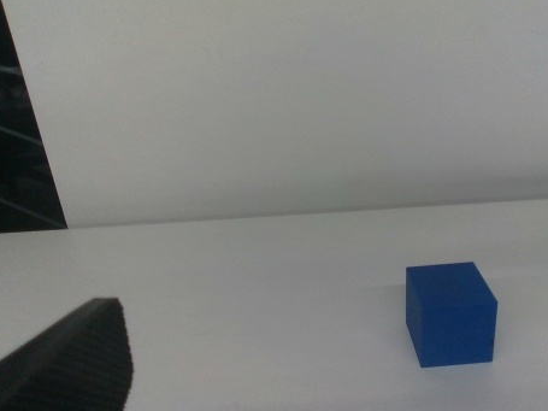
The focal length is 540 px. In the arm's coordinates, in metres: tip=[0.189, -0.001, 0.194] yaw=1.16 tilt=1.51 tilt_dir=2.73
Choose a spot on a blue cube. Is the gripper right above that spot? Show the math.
Blue cube: pixel (451, 312)
Going straight down, the gripper lands: below the picture
Offset right in the picture ≈ 0.078 m
Offset up in the picture ≈ 0.192 m
Picture right, in the arm's axes = (cos(yaw), sin(yaw)) = (cos(1.16), sin(1.16)) = (0.399, 0.917)
Picture up, in the arm's axes = (-sin(yaw), cos(yaw)) = (-0.917, 0.399)
Move = offset right × picture right + offset up × picture up = 0.078 × (0.399, 0.917) + 0.192 × (-0.917, 0.399) = (-0.145, 0.148) m
Target = tip + move = (0.189, -0.001) + (-0.145, 0.148) = (0.044, 0.147) m
Length of the move = √((-0.145)² + 0.148²) = 0.207 m
Lined up (within 0.02 m)? 0.207 ≥ 0.02, so no
